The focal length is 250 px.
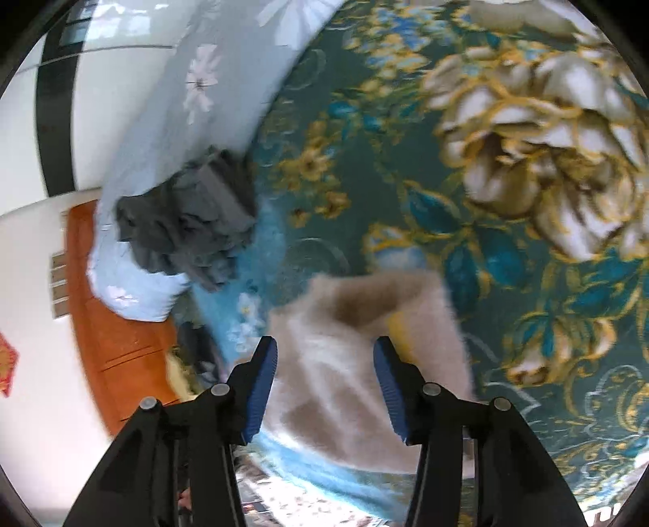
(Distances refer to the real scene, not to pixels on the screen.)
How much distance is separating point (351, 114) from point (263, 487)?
1247mm

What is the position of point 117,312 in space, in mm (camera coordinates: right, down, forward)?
(-971, 167, 859)

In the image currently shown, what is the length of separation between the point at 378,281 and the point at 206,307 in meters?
0.57

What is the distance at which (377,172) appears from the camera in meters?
0.22

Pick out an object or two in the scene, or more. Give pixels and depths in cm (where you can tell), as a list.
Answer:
- orange wooden door [118,333]: 83.8 cm
- pale blue flowered pillow [162,138]

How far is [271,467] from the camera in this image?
0.69m

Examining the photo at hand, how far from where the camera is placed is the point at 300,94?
0.836 ft

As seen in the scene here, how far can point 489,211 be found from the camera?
155 millimetres

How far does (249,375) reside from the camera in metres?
0.09

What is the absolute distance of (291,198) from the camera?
31.0cm

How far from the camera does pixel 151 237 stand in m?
0.36

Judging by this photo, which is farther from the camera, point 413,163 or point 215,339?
point 215,339

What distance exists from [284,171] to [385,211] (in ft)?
0.53

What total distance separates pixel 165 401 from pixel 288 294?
102.2 centimetres

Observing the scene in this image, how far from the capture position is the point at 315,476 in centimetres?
47.8

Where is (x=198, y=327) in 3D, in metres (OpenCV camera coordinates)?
(-0.423, 0.168, 0.744)

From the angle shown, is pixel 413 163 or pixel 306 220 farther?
pixel 306 220

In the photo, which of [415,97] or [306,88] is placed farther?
[306,88]
